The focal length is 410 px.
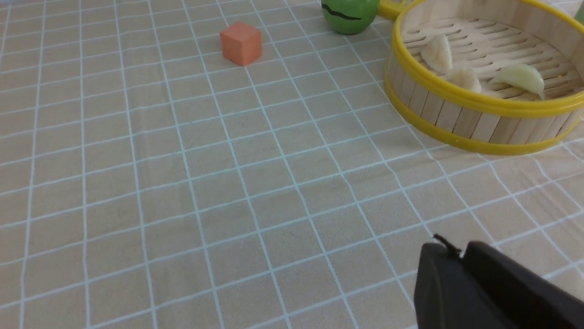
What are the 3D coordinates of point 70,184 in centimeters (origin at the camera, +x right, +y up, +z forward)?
(-21.0, -1.4, 38.7)

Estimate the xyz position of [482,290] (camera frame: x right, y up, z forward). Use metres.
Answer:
(0.042, -0.027, 0.093)

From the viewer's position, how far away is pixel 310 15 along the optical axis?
0.60 m

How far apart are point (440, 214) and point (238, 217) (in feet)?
0.60

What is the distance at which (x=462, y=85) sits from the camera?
0.43m

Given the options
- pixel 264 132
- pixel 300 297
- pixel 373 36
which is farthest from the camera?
pixel 373 36

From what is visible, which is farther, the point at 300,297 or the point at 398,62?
the point at 398,62

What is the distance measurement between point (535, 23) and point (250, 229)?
0.41 metres

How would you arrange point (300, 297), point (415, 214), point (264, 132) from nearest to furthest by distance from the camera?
1. point (300, 297)
2. point (415, 214)
3. point (264, 132)

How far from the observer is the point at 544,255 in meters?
0.36

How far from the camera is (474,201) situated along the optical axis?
1.280 feet

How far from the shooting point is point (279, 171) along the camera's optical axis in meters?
0.41

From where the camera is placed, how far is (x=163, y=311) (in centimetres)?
31.2

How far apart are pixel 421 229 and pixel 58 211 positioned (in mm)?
323

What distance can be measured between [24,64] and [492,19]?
0.58 m

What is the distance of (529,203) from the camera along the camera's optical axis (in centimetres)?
39.2

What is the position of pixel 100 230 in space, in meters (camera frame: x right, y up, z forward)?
(-0.167, -0.053, 0.356)

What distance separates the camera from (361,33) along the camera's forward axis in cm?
56.9

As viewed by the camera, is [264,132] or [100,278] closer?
[100,278]

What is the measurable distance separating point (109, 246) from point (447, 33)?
0.45m

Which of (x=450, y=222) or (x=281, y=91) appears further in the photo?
(x=281, y=91)

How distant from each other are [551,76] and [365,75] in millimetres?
201

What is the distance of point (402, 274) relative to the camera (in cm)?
33.8
